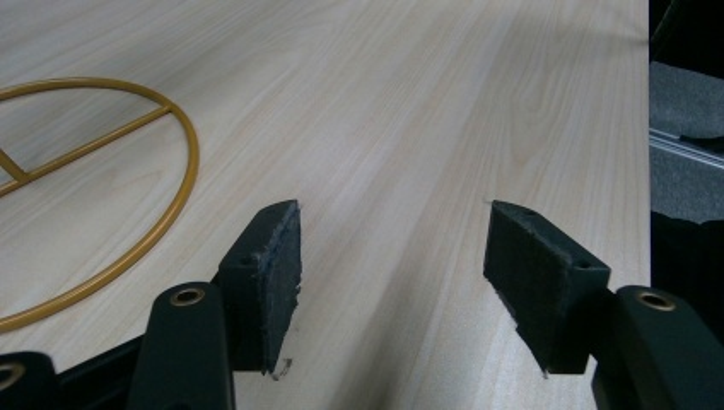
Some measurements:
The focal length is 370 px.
Which is nearest the camera out of pixel <134, 322> and pixel <482, 219>?
pixel <134, 322>
Compare the depth of pixel <538, 117> and pixel <36, 142>; which is closer to the camera?
pixel <36, 142>
Camera distance of pixel <659, 301>, in m? Just the number.
0.066
Compute the norm of the vector from pixel <38, 304> to pixel <523, 152>. [m] Just the number.
0.244
From the camera's point of view, is pixel <523, 152> more than 0.53 m away? Yes or no?
No
How far off is pixel <38, 304> from whoever took this picture, in m? Just the number.
0.146
